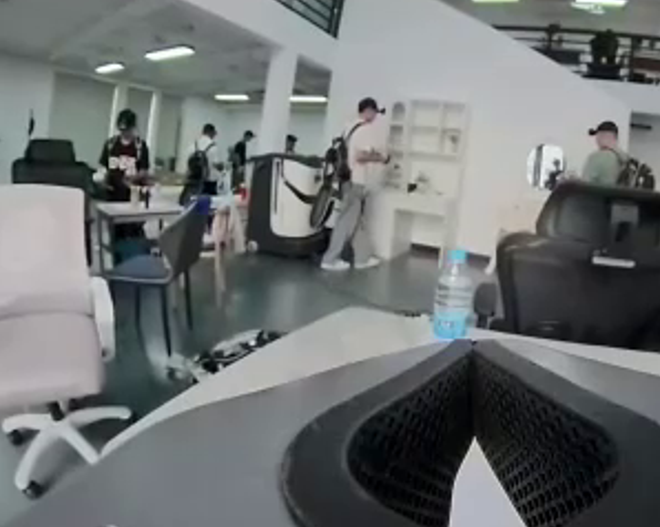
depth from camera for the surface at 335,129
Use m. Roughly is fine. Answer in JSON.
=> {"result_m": 4.0}
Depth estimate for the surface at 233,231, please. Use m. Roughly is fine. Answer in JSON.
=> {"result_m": 2.4}
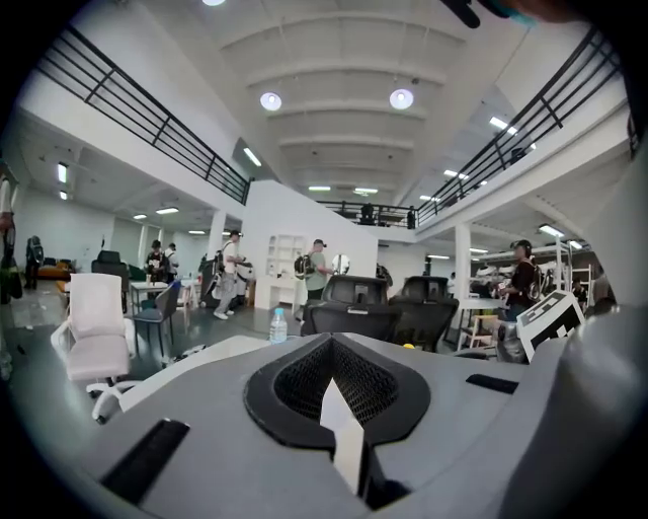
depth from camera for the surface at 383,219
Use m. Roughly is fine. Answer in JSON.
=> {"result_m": 5.1}
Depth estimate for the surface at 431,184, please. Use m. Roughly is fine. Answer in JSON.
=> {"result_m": 5.1}
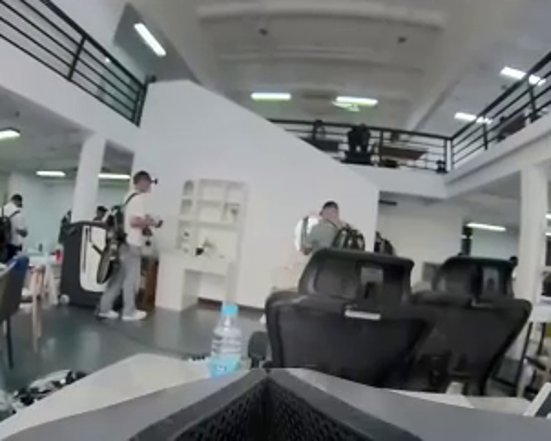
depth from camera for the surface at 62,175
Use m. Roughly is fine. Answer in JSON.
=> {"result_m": 4.6}
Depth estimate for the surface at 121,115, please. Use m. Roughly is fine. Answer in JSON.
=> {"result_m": 3.7}
